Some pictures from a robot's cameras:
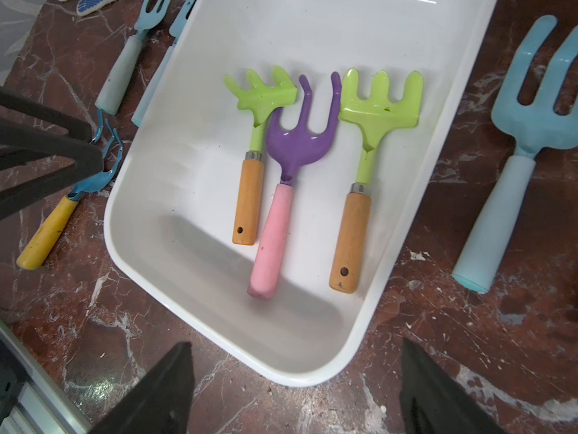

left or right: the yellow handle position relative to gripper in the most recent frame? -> Left
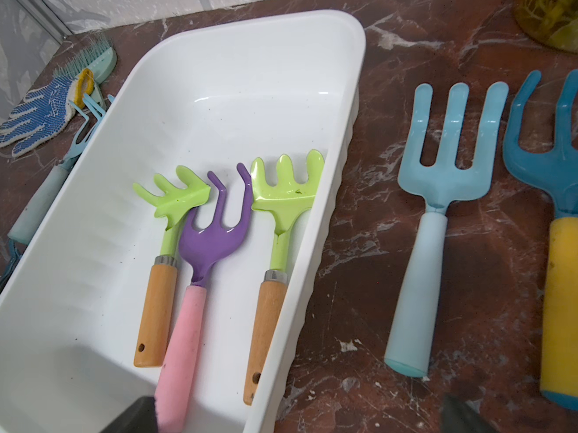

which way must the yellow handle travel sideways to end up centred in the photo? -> Left
